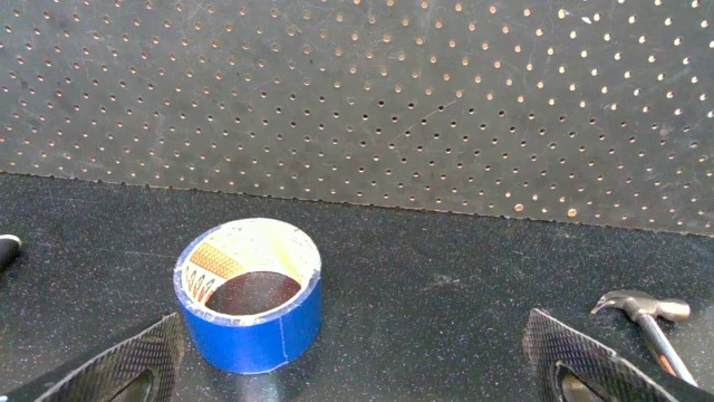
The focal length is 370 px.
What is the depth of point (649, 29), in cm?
26.2
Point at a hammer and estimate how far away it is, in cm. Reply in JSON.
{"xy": [643, 307], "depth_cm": 25.8}
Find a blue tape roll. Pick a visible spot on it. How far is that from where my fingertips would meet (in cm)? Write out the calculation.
Where the fingertips would meet: at (358, 313), depth ≈ 9.8 cm
Blue tape roll: at (249, 344), depth ≈ 20.9 cm
Forward = object depth − fingertip depth = 20.9 − 9.8 = 11.1 cm
Right of the fingertips ≈ -6.3 cm
Down from the fingertips ≈ 5.2 cm
Total distance = √(forward² + right² + down²) = √(11.1² + (-6.3)² + 5.2²) = 13.8 cm
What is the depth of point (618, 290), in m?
0.273
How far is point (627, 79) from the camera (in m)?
0.282
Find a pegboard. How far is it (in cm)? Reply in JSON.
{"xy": [519, 107], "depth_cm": 30.3}
